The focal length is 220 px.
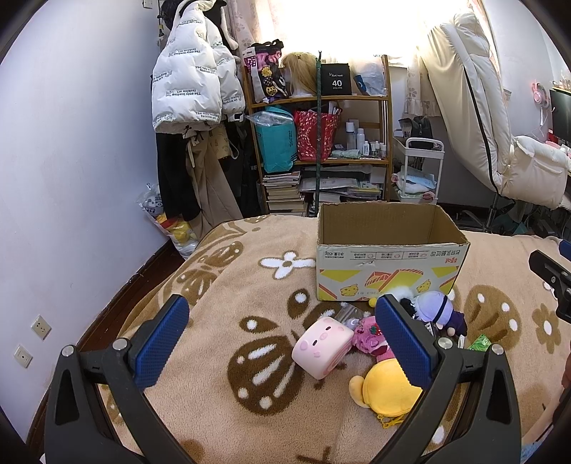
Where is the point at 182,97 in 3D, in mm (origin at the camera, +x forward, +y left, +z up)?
(636, 364, 492)

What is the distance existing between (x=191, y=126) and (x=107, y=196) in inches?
21.74

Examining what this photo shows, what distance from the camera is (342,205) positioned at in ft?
1.319

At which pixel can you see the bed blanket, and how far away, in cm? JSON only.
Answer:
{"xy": [221, 271], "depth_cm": 45.6}

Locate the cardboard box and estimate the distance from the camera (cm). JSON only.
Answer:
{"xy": [389, 264], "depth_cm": 28.4}

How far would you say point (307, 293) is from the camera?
0.362 metres

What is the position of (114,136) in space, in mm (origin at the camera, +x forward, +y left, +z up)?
(797, 852, 486)

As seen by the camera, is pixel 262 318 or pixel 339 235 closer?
pixel 262 318

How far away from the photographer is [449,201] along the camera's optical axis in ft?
3.974

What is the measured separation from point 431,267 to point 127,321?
2.083 feet

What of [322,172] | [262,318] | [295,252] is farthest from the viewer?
[322,172]

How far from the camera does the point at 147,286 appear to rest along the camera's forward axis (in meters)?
1.078

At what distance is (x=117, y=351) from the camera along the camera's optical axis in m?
0.055

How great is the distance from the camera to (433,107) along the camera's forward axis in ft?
2.808

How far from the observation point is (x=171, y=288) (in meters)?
0.429

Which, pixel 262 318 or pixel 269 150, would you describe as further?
pixel 269 150

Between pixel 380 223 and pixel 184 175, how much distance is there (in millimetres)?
928

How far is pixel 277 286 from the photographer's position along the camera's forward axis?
385mm

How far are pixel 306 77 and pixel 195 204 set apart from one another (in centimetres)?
85.1
